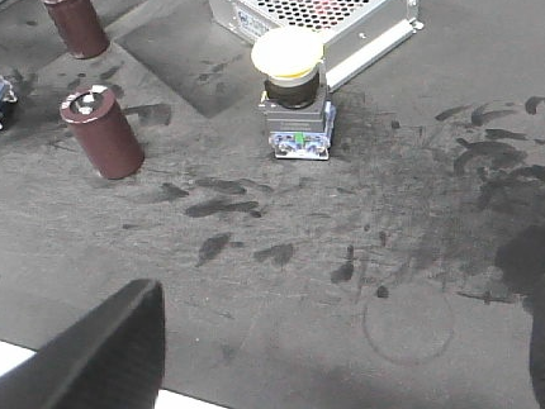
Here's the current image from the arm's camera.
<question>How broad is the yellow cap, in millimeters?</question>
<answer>38 millimetres</answer>
